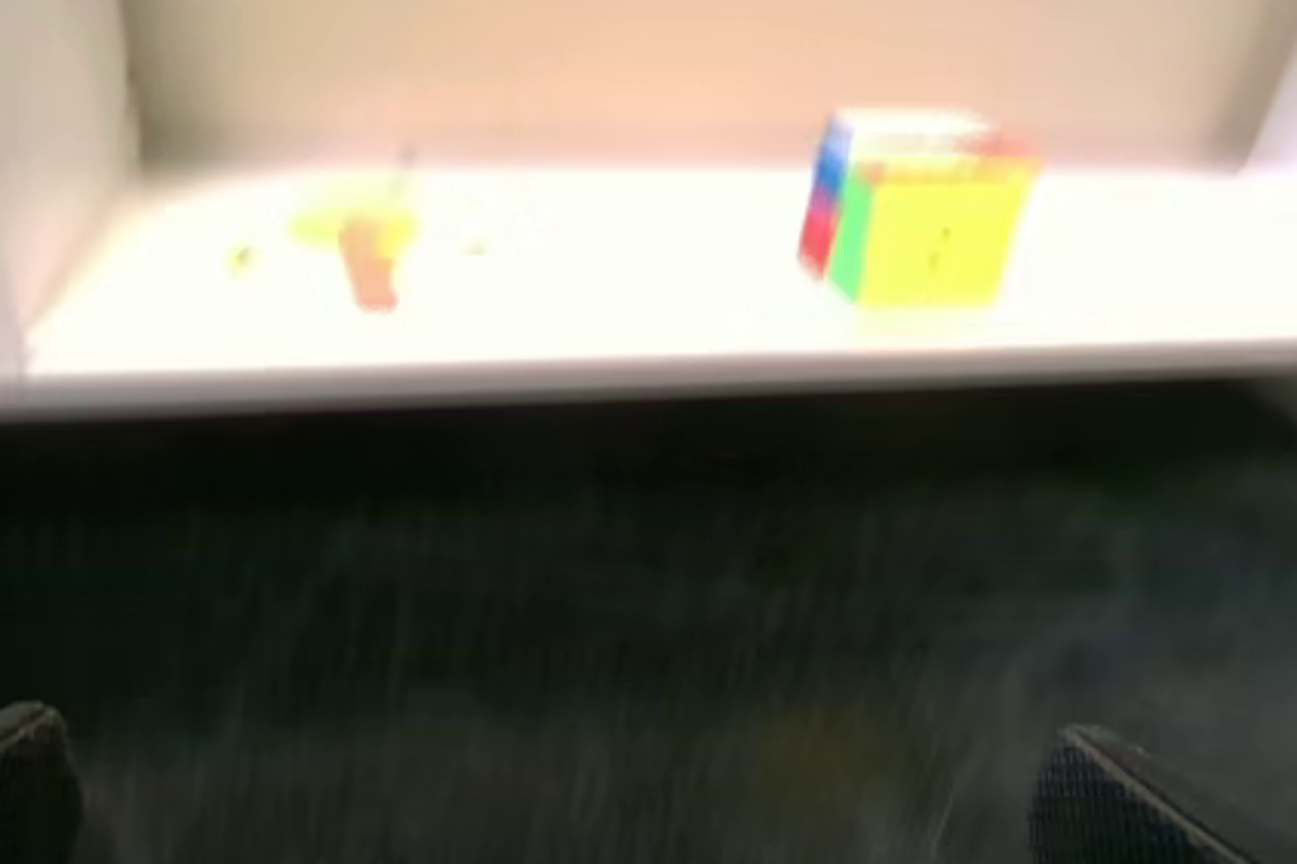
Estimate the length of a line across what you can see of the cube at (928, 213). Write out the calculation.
Physical size ≈ 6.6 cm
Edges: (814, 189), (1012, 232)
Size in the image = √((1012 − 814)² + (232 − 189)²) = 203 px
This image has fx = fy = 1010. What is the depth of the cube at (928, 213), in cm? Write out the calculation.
Depth = focal length × physical size / size in the image = 1010 × 6.6 / 203 = 32.8 cm
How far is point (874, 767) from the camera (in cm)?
28.1
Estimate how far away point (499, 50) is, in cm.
45.6
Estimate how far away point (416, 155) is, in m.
0.452
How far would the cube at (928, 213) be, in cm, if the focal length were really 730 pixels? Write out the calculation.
Depth = focal length × physical size / size in the image = 730 × 6.6 / 203 = 23.7 cm
